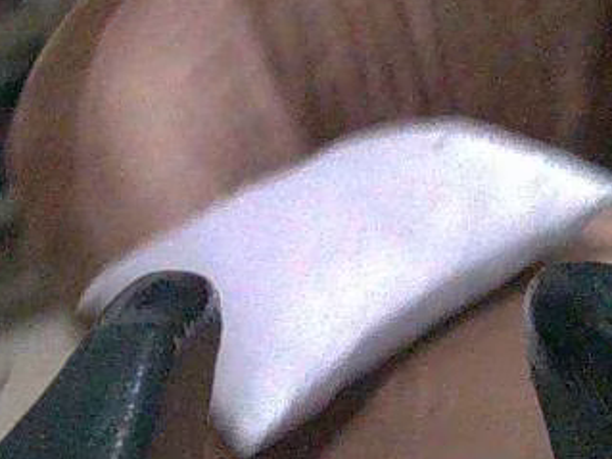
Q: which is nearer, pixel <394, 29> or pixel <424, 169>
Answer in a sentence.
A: Pixel <424, 169> sits closer.
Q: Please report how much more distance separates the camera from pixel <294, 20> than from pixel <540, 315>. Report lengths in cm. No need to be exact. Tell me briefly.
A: 79 centimetres farther.
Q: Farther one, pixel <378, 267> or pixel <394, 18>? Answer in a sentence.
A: Pixel <394, 18>, it's more distant.
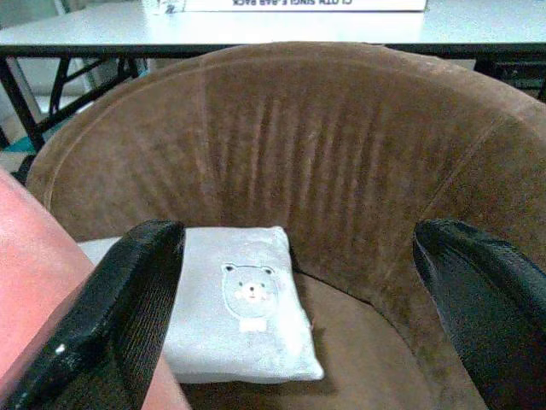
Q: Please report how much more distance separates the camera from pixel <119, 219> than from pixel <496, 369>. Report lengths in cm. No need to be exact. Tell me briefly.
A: 52 centimetres farther.
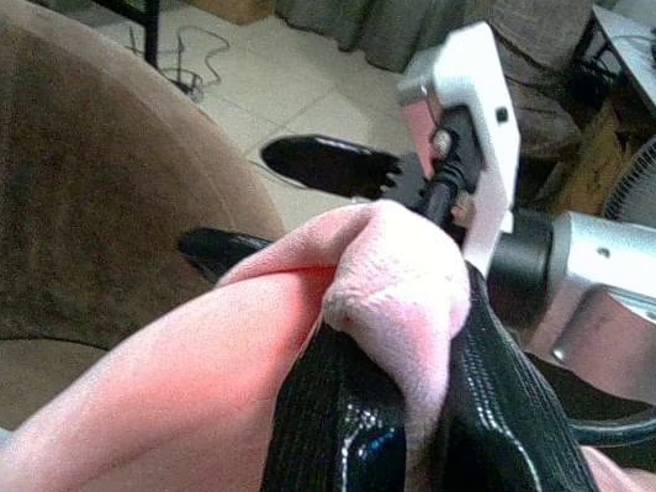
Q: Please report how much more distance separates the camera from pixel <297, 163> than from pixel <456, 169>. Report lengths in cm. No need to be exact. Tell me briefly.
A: 9 centimetres farther.
